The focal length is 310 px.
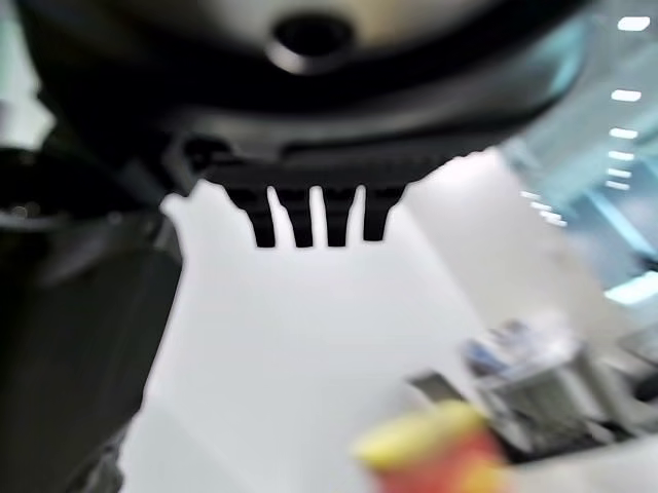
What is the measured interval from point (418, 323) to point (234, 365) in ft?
2.47

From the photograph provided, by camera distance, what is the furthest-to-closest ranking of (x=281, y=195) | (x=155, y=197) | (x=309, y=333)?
(x=309, y=333) > (x=281, y=195) > (x=155, y=197)

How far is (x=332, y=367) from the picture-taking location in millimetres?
852

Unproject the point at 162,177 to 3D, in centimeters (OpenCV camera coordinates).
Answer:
(-3.3, -1.6, 6.3)

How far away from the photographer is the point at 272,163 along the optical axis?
6.7 centimetres

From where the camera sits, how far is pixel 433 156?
6.4 cm

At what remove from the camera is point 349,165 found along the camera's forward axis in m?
0.07

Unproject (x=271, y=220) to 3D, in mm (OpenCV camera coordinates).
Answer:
(-20, -13, 111)

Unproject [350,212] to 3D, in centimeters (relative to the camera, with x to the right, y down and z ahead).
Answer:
(0.8, -1.6, 10.8)

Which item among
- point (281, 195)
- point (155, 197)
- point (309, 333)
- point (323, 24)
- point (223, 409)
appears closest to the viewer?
point (323, 24)

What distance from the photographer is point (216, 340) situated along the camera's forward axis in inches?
27.00

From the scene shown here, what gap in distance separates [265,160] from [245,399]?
71.1 centimetres

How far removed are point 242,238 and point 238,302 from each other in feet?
0.61

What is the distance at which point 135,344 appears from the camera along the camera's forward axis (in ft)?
0.22

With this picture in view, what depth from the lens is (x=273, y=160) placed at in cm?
6.4

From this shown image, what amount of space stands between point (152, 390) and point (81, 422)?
62.4cm

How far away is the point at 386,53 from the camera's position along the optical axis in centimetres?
4.5

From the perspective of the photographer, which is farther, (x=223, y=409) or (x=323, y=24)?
(x=223, y=409)

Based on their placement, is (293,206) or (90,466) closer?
(90,466)

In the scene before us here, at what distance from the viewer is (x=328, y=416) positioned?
2.594ft

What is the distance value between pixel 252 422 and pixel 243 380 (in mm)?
88

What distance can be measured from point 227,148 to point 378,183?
3.8 centimetres

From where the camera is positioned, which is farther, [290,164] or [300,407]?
[300,407]
